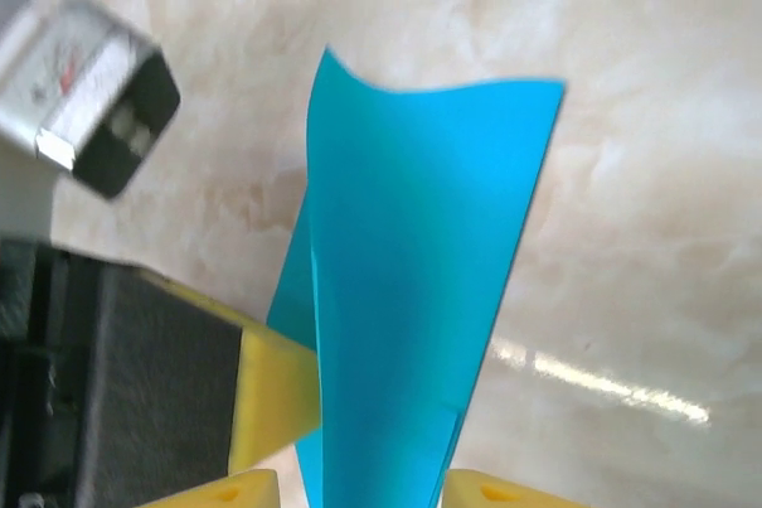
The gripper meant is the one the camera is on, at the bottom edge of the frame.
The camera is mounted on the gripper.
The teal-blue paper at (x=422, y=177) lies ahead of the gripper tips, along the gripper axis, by 10 centimetres.
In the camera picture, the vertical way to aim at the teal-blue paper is up.
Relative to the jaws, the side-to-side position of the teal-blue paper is 2 centimetres right.
